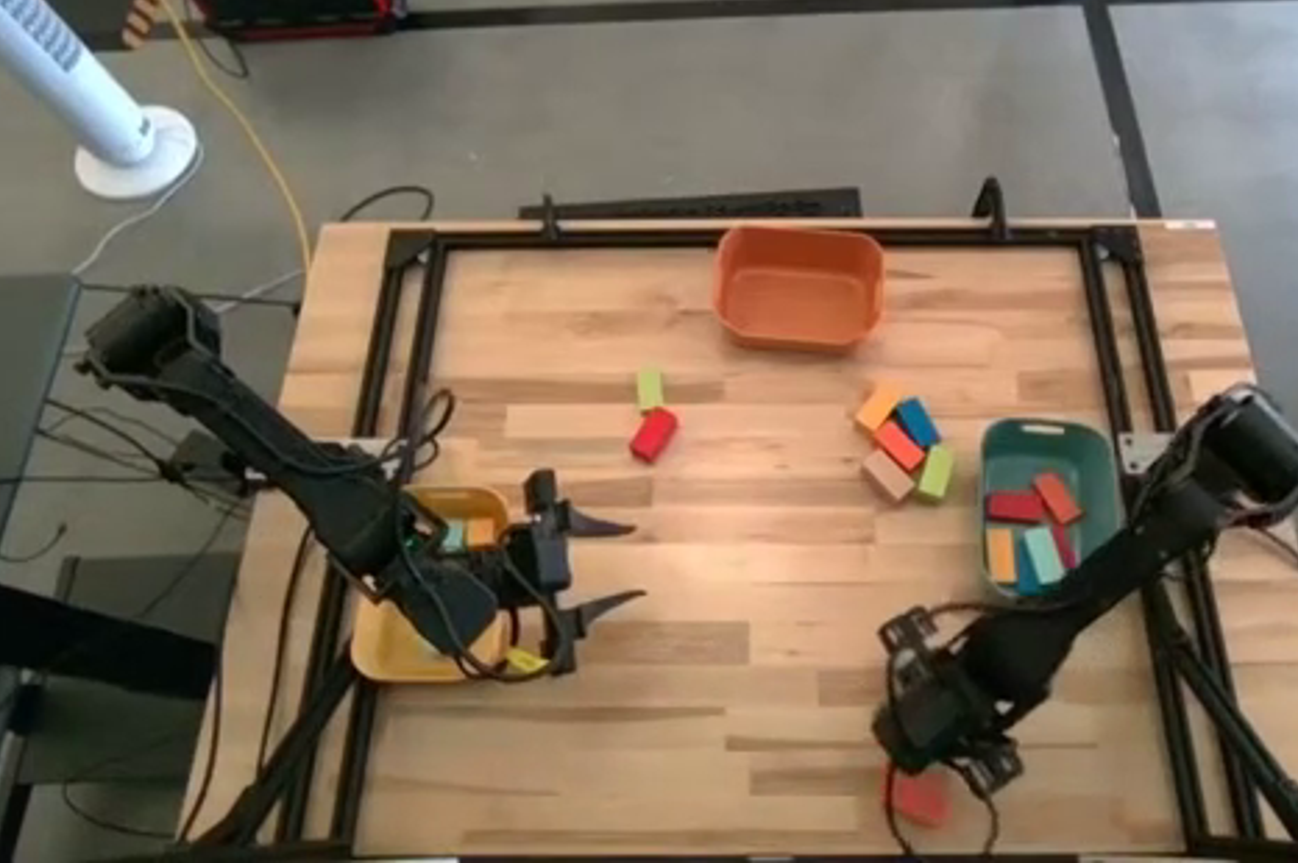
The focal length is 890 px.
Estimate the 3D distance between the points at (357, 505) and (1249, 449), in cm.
69.7
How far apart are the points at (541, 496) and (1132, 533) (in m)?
0.49
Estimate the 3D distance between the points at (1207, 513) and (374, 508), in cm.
64.4
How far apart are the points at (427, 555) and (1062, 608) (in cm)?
50.9
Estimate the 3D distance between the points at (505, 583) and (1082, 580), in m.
0.47
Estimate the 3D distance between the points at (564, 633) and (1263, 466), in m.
0.57
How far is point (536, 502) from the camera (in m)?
0.80
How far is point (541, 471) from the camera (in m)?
0.80
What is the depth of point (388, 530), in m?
0.73
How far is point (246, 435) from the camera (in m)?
0.70
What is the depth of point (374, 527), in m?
0.72
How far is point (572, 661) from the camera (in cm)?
76.2
